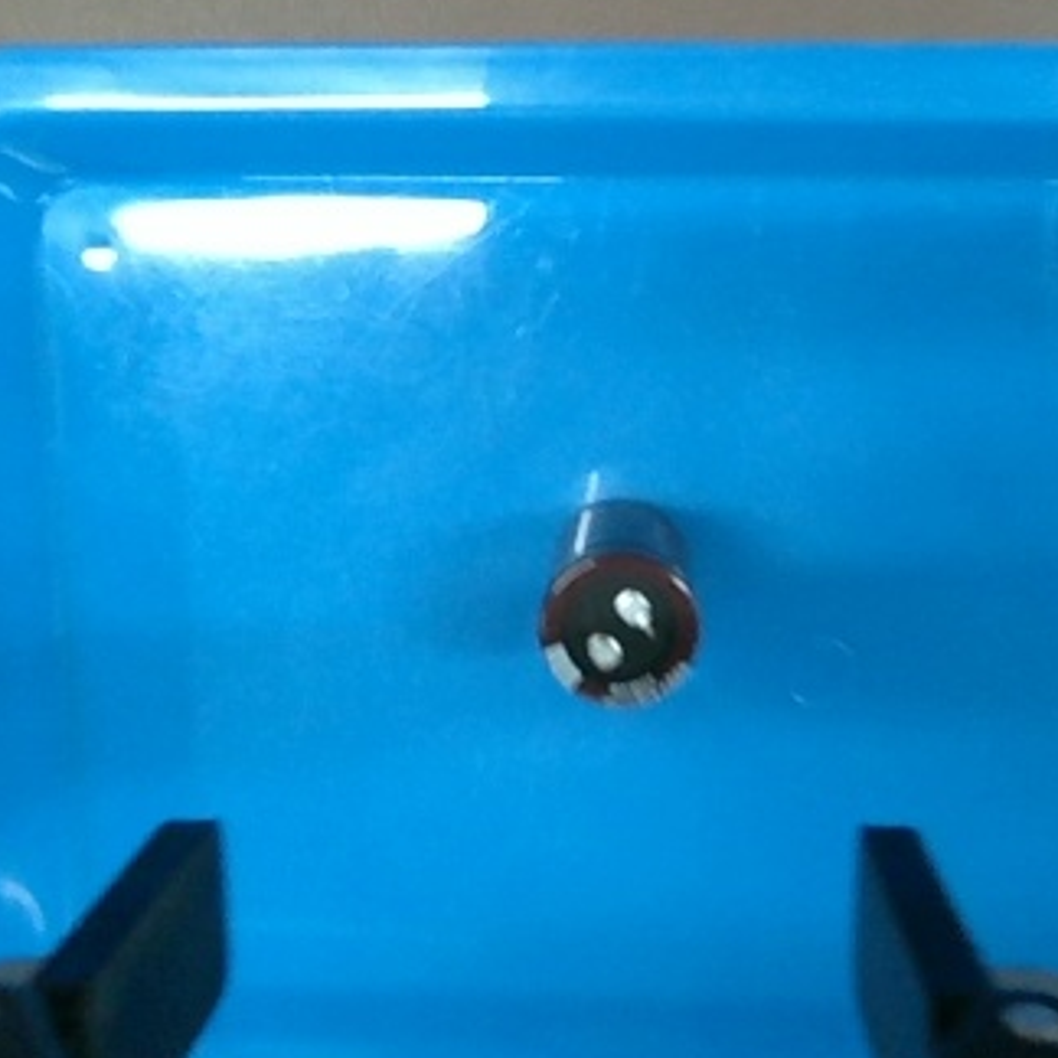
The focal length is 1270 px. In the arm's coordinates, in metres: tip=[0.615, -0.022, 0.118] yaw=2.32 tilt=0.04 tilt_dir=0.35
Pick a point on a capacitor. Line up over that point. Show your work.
Capacitor: at (622, 612)
Going straight down, the gripper lands at: (581, 643)
Error right in the picture ≈ 0.011 m
Error up in the picture ≈ 0.022 m
Picture right, in the arm's axes = (cos(yaw), sin(yaw)) = (cos(2.32), sin(2.32)) = (-0.681, 0.732)
Picture up, in the arm's axes = (-sin(yaw), cos(yaw)) = (-0.732, -0.681)
Move = error right · picture right + error up · picture up = 0.011 · (-0.681, 0.732) + 0.022 · (-0.732, -0.681) = (-0.024, -0.007) m
Goal = tip + move = (0.615, -0.022) + (-0.024, -0.007) = (0.591, -0.029) m
Distance to move = √((-0.024)² + (-0.007)²) = 0.025 m
Already lined up (within 0.02 m)? 0.025 ≥ 0.02, so no
